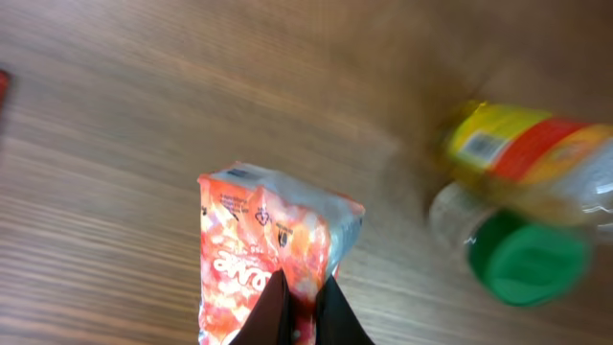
the surface at (578, 205) depth estimate = 15.3 cm.
farther object (the surface at (457, 309) | the surface at (203, 59)) = The surface at (457, 309).
distance between the surface at (126, 172) and the surface at (578, 205) = 28.5 cm.
shallower of the surface at (384, 303) and the surface at (154, 129) = The surface at (154, 129).
the surface at (126, 172) range from camera = 23.6 cm.
point-to-point distance the surface at (203, 59)–the surface at (457, 309) = 32.7 cm.
